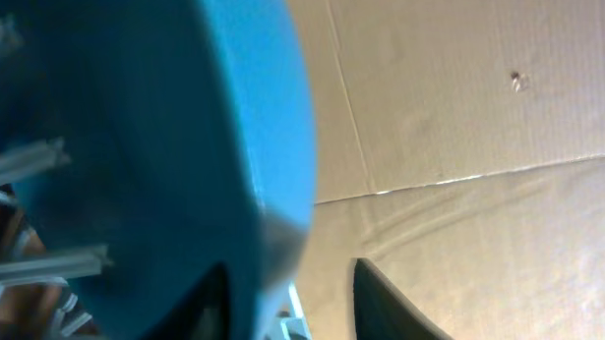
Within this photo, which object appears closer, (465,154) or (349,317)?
(465,154)

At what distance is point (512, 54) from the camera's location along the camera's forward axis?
364mm

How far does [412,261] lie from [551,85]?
0.287m

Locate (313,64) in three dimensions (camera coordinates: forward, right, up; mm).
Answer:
(434, 15, 144)

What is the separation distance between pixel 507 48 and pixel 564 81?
71 mm

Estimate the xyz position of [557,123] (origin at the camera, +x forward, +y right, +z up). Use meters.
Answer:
(0.374, 0.296, 0.054)

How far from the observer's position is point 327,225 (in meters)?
0.506

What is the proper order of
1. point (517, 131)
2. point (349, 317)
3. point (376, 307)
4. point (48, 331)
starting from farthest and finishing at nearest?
point (349, 317)
point (517, 131)
point (48, 331)
point (376, 307)

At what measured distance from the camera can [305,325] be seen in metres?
0.329

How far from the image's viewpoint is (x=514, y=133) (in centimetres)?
39.0

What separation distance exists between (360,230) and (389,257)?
6.1 cm

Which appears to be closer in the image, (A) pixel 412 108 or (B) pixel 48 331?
(B) pixel 48 331

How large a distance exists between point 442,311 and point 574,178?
0.259m

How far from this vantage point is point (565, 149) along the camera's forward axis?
0.381m

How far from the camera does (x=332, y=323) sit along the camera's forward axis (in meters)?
0.563

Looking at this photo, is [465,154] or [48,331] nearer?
[48,331]

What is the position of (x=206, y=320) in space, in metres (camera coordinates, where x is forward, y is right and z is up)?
(0.062, -0.019, -0.030)

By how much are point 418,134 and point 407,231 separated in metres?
0.146

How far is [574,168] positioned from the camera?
1.265ft

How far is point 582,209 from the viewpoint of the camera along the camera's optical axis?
397mm

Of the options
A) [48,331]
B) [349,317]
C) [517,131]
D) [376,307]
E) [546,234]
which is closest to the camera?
[376,307]

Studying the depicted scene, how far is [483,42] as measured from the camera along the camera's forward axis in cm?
36.8

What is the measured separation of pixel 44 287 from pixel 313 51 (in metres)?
0.374
